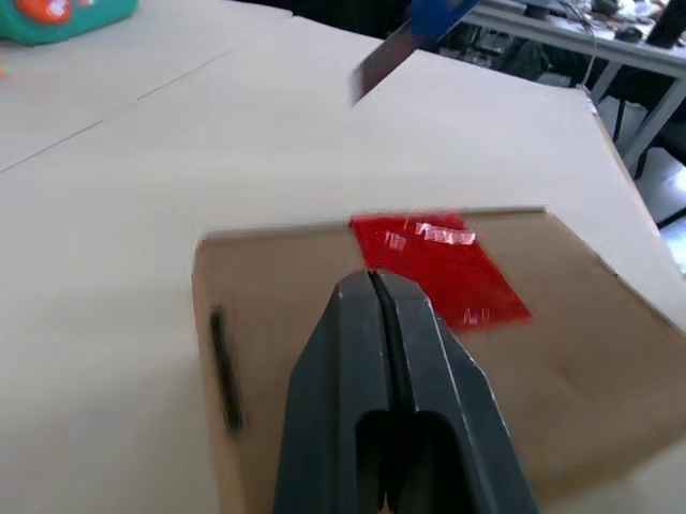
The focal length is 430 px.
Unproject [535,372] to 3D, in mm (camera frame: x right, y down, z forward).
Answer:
(52, 31, 115)

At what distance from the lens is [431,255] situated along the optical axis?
145 mm

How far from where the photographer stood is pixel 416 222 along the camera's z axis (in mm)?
158

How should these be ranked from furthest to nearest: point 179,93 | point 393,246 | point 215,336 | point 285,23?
point 285,23
point 179,93
point 393,246
point 215,336

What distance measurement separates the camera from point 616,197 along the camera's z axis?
33.1 centimetres

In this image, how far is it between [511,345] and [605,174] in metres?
0.313

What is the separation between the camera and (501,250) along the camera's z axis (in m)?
0.151

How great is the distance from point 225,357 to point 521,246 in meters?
0.110

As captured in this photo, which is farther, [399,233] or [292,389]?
[399,233]

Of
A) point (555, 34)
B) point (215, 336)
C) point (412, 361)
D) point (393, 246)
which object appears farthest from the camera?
point (555, 34)

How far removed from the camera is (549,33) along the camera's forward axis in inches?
39.74

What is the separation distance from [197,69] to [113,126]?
0.139 meters

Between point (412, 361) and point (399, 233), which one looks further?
point (399, 233)

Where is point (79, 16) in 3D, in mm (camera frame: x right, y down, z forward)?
(-250, -230, 396)

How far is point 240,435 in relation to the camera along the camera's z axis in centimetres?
8.9

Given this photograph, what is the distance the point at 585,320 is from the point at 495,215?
2.04 inches

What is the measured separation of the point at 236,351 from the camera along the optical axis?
0.336 feet

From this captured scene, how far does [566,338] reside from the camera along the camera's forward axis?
0.125 metres

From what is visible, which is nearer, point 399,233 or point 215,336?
point 215,336

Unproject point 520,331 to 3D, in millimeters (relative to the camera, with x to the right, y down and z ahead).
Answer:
(53, 22, 125)

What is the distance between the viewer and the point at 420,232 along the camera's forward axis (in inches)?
6.04

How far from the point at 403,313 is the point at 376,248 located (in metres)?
0.071

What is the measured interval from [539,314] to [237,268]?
0.093m
